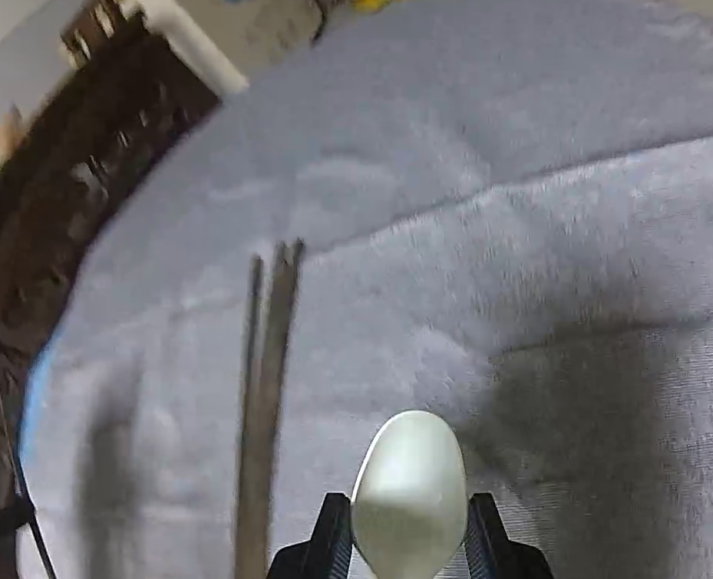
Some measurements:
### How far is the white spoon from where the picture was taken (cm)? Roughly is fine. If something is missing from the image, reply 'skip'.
10 centimeters

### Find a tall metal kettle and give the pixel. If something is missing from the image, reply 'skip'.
skip

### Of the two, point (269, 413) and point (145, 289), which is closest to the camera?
Point (269, 413)

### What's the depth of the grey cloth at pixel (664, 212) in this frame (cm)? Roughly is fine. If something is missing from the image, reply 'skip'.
22 centimeters

